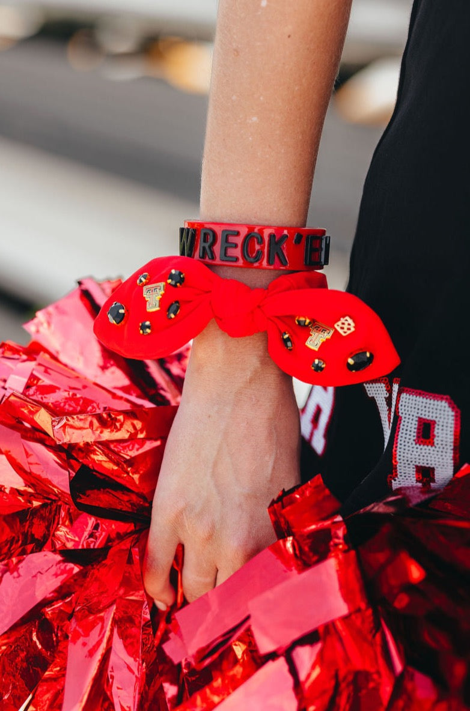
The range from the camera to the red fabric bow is 44.1 centimetres.
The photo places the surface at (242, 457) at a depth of 46.0 centimetres.
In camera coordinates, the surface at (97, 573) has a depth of 46.2 centimetres.
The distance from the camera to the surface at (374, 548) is 39.1 centimetres.
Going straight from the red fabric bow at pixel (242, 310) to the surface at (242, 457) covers 8.3 centimetres.
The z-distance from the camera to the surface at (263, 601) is 39.1 centimetres.
